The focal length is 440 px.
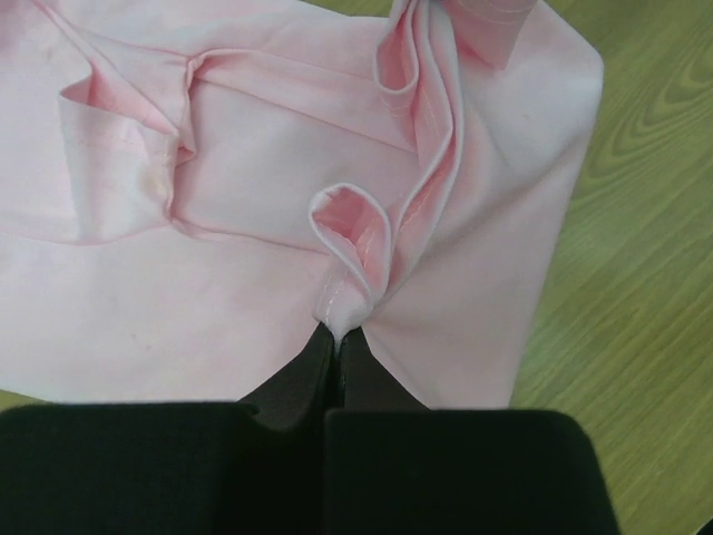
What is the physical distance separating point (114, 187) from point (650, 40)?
326 millimetres

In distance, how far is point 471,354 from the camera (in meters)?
0.227

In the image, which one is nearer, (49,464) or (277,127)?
(49,464)

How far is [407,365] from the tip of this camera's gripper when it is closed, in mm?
78

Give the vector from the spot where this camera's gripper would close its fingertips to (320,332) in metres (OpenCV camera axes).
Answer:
(-0.005, -0.001, -0.021)

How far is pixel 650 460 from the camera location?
243mm

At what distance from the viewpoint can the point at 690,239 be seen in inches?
9.97

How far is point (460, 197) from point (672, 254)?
150mm

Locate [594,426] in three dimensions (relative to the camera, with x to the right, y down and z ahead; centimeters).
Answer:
(13.3, 8.7, 24.4)

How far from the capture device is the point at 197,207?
24.2cm

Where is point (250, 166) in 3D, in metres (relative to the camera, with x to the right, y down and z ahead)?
(-0.061, -0.059, 0.243)

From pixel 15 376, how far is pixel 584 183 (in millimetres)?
340

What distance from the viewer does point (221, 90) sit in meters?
0.245

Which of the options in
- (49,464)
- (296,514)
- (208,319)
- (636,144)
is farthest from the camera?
(636,144)

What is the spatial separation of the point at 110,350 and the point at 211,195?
0.101m

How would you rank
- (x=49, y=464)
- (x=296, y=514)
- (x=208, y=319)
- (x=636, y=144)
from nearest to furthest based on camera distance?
(x=49, y=464)
(x=296, y=514)
(x=208, y=319)
(x=636, y=144)

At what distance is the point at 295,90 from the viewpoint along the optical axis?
244mm

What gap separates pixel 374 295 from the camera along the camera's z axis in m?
0.131

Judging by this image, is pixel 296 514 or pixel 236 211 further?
pixel 236 211

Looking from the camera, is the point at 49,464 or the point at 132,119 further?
the point at 132,119

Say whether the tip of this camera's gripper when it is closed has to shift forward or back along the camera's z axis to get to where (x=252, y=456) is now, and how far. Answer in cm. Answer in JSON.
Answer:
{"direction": "back", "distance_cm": 10.7}

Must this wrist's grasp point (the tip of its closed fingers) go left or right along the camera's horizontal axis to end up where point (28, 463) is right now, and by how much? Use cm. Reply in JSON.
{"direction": "left", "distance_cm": 1.8}

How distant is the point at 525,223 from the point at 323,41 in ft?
0.484

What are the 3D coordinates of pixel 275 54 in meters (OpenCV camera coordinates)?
(-0.047, -0.122, 0.241)

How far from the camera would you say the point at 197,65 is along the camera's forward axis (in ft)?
0.792

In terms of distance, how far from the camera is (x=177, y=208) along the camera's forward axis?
241 mm

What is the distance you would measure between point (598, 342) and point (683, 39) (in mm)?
192
